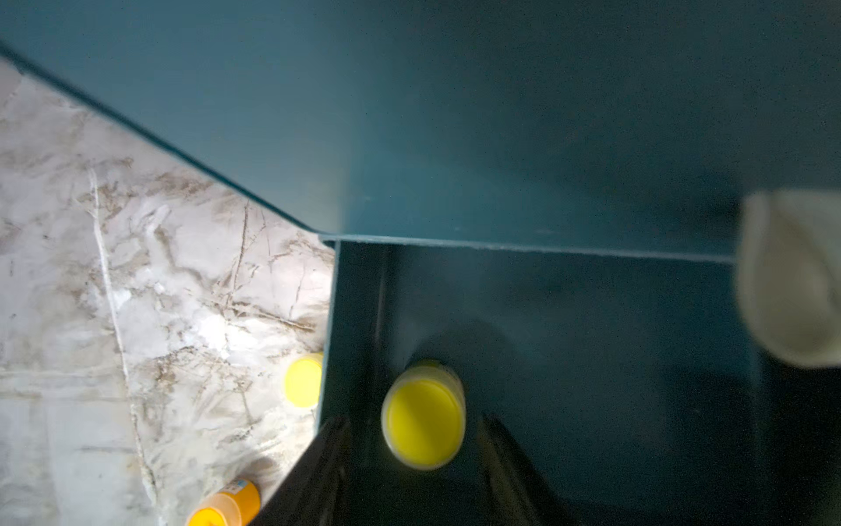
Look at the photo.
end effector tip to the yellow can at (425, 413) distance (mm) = 22
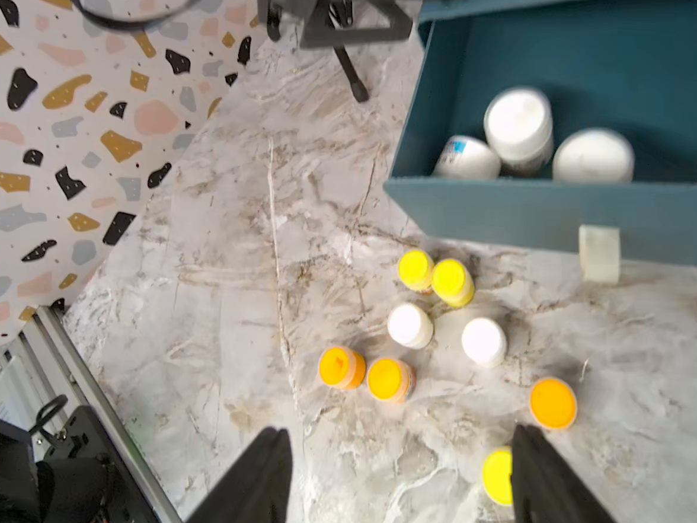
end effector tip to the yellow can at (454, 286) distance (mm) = 253
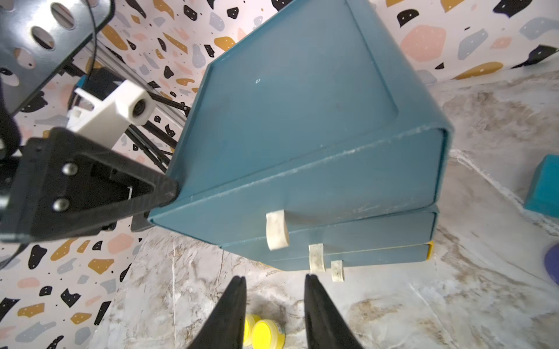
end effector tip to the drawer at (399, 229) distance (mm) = 106
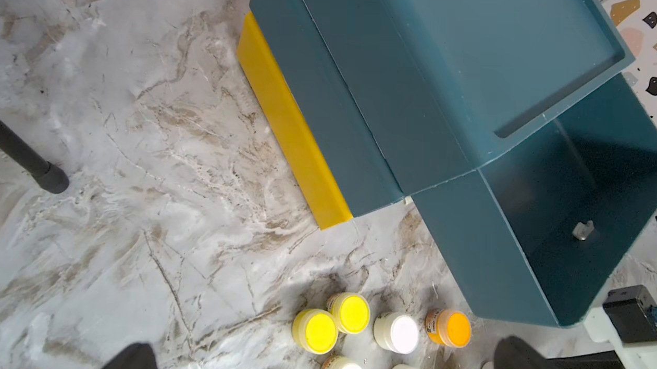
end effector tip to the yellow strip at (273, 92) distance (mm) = 267
